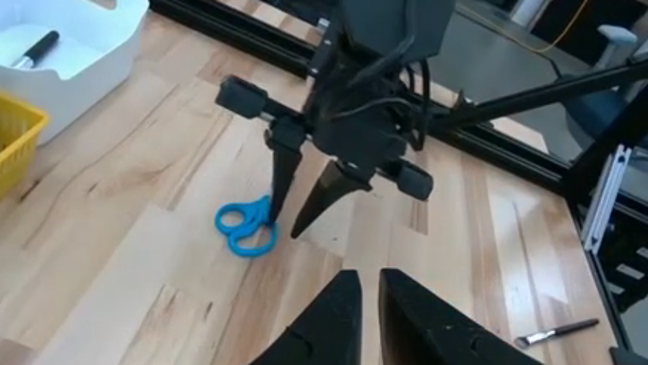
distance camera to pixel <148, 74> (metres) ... 0.540
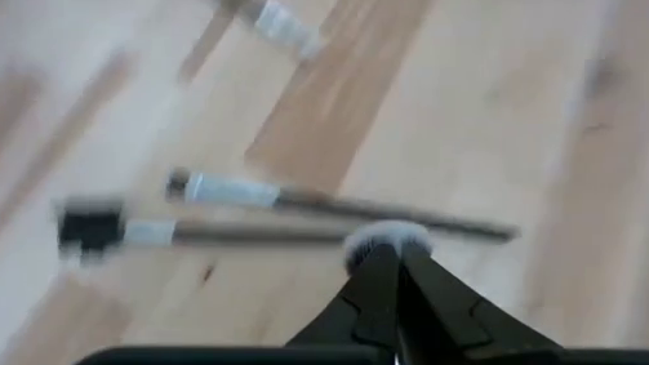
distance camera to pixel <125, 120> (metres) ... 0.206
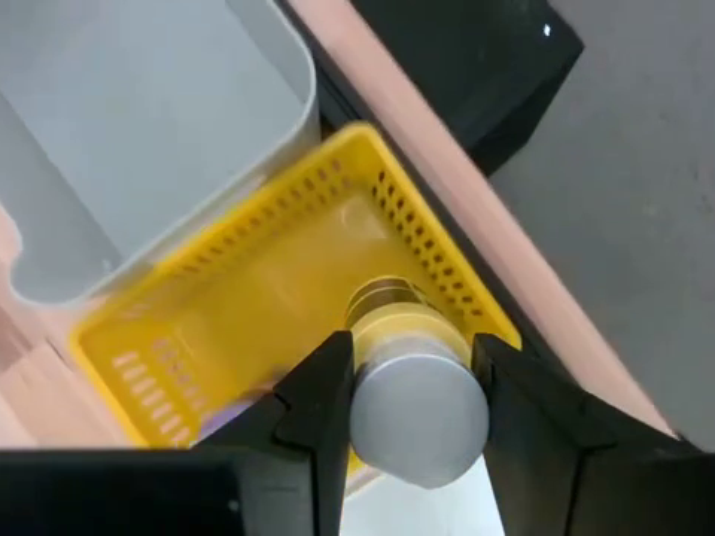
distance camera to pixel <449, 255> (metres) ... 0.190
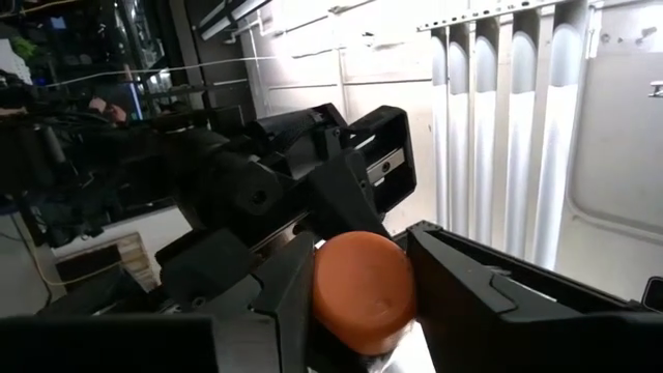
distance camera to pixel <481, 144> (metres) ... 1.501
